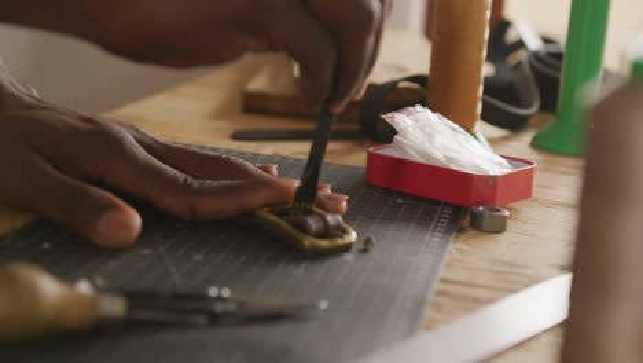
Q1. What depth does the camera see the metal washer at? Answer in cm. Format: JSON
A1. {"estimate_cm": 75.6}

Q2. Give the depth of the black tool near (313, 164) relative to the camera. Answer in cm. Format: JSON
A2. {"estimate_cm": 72.8}

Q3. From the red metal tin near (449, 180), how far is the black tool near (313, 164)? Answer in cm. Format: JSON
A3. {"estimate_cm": 9.1}

